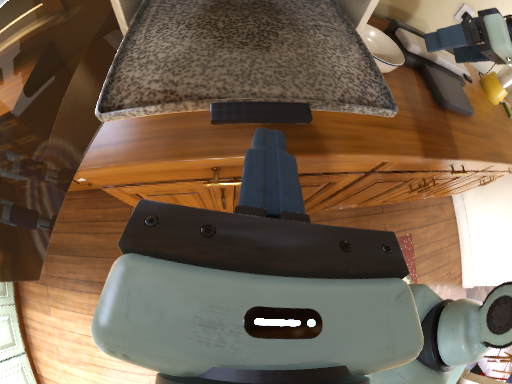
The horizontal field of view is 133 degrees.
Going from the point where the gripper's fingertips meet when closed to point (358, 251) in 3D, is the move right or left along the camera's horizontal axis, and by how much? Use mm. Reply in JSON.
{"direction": "right", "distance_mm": 26}

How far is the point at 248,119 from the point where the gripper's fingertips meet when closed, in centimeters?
2.7

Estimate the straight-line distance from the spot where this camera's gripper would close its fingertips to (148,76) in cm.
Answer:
13.4

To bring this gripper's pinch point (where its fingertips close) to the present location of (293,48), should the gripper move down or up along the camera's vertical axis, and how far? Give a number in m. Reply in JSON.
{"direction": "up", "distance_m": 0.122}

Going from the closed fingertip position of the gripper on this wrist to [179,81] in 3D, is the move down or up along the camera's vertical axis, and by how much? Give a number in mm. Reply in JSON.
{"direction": "up", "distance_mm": 67}

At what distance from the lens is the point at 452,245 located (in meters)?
1.248

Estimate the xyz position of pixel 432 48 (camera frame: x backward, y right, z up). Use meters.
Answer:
(-0.194, 0.250, 0.203)

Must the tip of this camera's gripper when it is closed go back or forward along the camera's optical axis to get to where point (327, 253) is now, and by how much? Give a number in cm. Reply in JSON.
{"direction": "back", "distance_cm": 8.7}

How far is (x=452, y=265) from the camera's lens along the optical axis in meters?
1.202

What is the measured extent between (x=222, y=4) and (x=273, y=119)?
20.9 cm

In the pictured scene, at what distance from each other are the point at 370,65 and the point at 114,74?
28.1cm

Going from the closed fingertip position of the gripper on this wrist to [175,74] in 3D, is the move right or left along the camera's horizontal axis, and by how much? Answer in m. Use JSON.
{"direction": "left", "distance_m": 0.081}

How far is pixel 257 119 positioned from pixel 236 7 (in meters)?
0.195

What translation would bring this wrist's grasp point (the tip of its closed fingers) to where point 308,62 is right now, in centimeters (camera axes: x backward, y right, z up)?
(-4.5, 4.6, 10.1)

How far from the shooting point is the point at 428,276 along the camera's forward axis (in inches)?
45.65

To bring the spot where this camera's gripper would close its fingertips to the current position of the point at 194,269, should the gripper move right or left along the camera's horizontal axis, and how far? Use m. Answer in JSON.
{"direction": "left", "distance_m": 0.023}

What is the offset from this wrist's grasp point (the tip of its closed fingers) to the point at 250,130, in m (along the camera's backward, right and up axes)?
(-0.164, -0.015, 0.059)

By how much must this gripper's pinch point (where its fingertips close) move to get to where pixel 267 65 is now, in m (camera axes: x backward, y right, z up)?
(-0.036, 0.004, 0.089)

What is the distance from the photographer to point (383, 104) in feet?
0.632

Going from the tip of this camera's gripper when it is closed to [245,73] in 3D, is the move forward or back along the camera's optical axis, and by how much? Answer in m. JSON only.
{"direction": "forward", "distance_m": 0.031}
